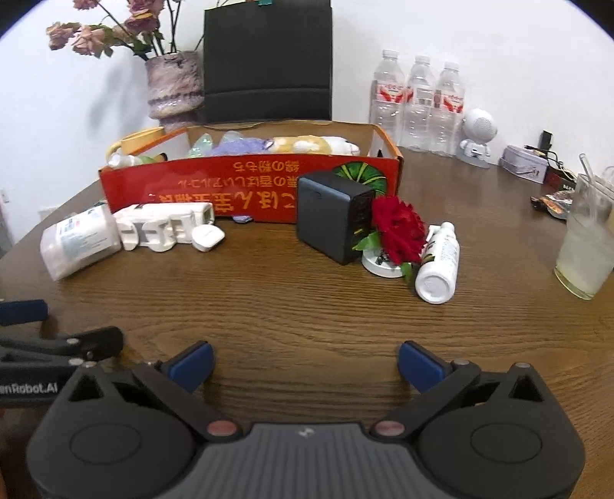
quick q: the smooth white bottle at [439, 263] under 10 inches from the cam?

Yes

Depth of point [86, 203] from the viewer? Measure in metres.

0.37 metres

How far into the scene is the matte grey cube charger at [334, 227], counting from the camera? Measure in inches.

8 inches

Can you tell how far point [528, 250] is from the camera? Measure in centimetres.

25 centimetres

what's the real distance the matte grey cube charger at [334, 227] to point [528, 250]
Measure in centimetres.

23 centimetres

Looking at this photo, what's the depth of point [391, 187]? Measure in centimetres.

24 centimetres

